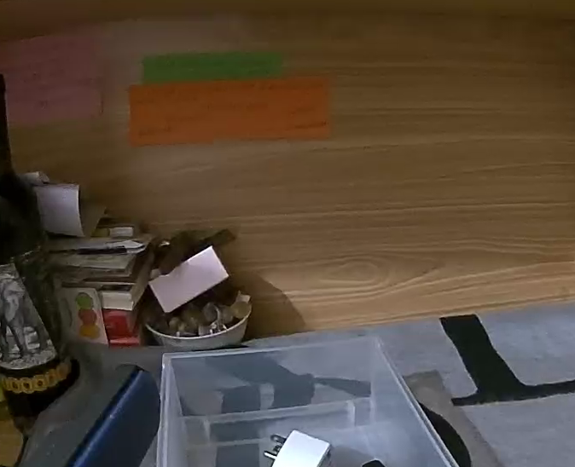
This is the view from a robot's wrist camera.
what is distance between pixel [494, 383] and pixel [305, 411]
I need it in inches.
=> 6.8 inches
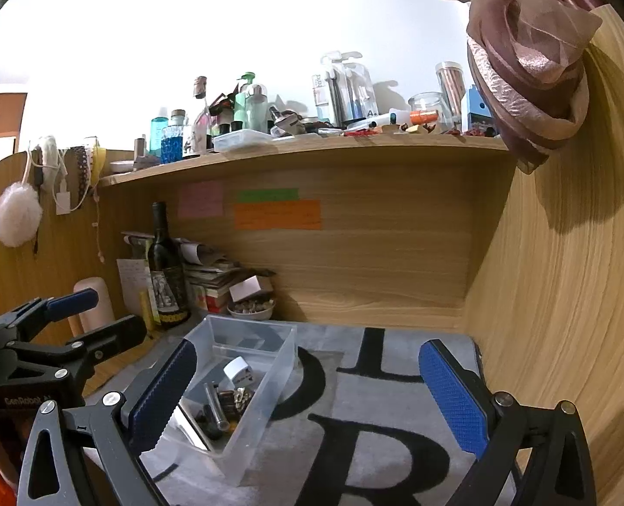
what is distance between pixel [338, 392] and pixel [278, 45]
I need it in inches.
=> 28.8 inches
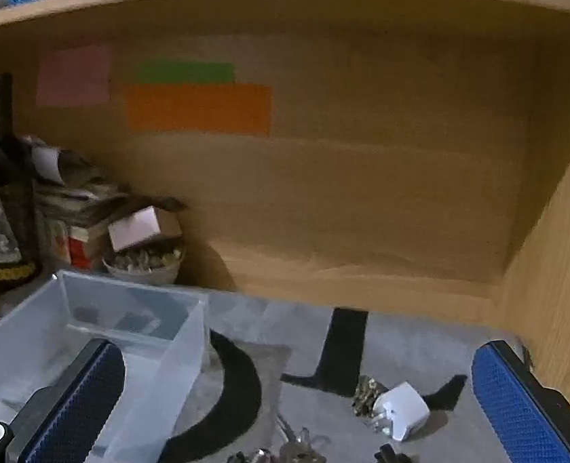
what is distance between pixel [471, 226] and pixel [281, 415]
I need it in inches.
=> 12.6 inches
